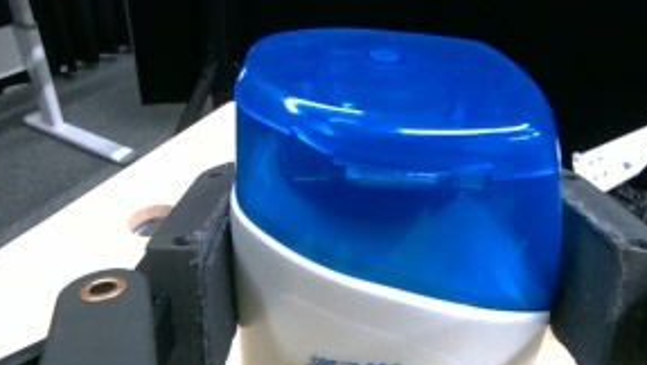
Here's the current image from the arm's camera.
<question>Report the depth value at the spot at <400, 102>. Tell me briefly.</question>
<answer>Close to 2.8 in.</answer>
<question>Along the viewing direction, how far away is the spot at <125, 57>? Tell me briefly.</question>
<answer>It's 88.9 in away.</answer>
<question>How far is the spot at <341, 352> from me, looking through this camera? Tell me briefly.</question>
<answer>Close to 3.0 in.</answer>
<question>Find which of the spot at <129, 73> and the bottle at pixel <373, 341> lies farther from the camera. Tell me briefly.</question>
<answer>The spot at <129, 73>, by depth.</answer>
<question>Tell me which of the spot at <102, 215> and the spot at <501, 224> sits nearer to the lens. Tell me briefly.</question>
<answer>The spot at <501, 224> is nearer.</answer>
